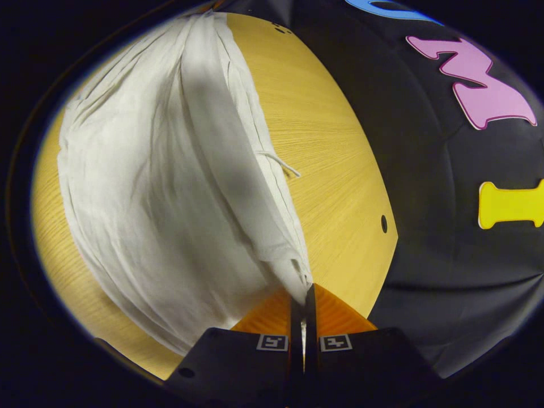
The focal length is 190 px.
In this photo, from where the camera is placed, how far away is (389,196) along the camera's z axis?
0.529 meters

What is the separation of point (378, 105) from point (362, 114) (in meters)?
0.067

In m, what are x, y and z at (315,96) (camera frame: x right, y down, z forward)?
(0.088, -0.284, 0.340)

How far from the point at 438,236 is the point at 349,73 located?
0.687 m

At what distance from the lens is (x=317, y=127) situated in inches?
12.00

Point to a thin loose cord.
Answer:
(279, 161)

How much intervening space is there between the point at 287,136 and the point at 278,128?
1.9 cm

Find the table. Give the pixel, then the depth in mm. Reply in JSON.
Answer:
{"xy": [328, 169], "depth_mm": 294}

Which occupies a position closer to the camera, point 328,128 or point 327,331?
point 327,331

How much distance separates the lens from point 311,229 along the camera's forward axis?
0.232 meters

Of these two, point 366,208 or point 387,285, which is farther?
point 387,285

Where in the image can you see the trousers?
(165, 186)

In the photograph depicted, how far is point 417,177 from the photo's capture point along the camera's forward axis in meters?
0.407

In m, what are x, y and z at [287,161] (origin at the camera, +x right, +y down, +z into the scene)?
(0.018, -0.063, 0.230)

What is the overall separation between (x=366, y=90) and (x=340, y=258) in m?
0.539

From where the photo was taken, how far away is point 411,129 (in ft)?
1.160

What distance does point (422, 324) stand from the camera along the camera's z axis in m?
0.309

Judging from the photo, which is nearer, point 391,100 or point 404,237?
point 391,100

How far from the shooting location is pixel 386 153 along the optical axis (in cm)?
46.0

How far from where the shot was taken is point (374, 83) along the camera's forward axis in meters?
0.356
